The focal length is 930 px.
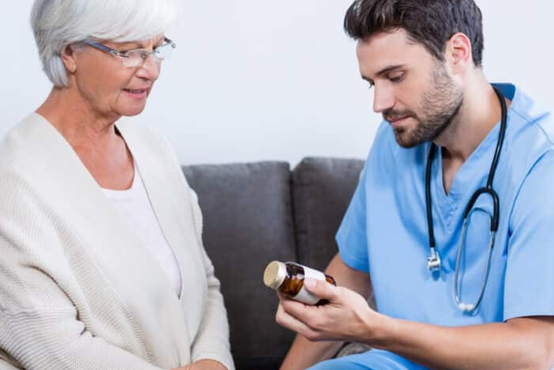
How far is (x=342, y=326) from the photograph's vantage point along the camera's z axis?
4.78ft

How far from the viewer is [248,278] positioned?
7.36ft

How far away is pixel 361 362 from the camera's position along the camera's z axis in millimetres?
1747

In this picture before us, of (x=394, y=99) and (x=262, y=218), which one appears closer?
(x=394, y=99)

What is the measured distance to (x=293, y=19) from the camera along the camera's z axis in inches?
99.2

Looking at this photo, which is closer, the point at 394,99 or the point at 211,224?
the point at 394,99

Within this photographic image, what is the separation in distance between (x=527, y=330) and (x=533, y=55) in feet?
4.32

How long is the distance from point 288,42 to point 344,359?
1.05 metres

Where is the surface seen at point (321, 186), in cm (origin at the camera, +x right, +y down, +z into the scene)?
(11, 0, 232)

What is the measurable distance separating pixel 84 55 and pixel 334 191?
32.6 inches

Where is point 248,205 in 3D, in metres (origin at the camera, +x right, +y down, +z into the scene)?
(-0.07, 0.05, 2.28)

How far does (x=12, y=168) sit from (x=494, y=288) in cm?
88

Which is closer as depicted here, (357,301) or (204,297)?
(357,301)

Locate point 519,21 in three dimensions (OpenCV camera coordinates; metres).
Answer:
(0.69, -0.46, 2.64)

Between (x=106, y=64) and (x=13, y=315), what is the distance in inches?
18.9

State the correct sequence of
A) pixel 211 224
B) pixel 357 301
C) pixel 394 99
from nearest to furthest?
pixel 357 301 → pixel 394 99 → pixel 211 224

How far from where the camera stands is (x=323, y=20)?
8.33 ft

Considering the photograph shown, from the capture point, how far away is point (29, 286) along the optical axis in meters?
1.56

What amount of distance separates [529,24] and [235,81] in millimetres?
857

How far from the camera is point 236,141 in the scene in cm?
253

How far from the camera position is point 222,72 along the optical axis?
2.49 m

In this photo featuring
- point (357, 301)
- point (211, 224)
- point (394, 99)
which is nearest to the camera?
point (357, 301)

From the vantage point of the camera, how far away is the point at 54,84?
1.76 metres
